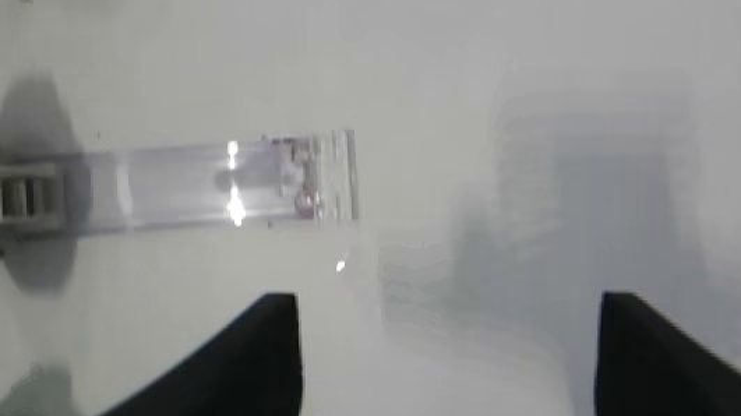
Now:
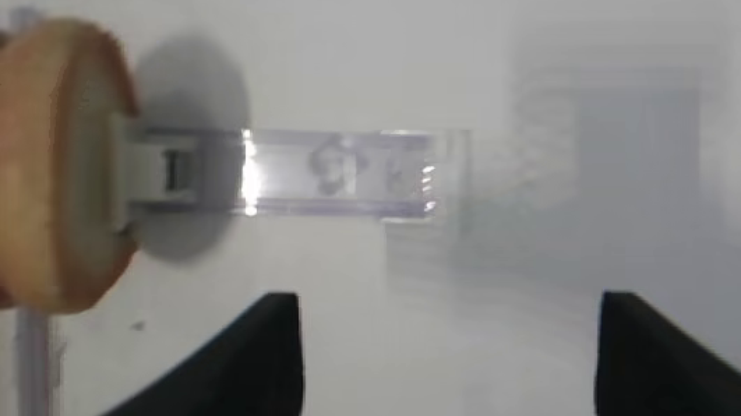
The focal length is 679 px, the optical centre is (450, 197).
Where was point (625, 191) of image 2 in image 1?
out of view
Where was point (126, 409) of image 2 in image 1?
on the gripper
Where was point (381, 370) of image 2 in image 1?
[273, 18]
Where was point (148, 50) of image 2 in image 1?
out of view
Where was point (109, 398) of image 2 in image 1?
[10, 60]
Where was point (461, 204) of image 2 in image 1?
out of view
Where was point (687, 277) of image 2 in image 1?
out of view
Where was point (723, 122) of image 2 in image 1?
out of view
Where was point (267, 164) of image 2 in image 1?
out of view
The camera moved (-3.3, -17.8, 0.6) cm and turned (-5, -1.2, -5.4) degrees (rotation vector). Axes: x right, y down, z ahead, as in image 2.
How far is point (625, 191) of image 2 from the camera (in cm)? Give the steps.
Same point in image 1: out of view, so can't triangulate
Depth ≈ 27.6 cm
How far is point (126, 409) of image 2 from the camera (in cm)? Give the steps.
Same point in image 1: it moves with the camera, so can't triangulate
Depth ≈ 8.0 cm
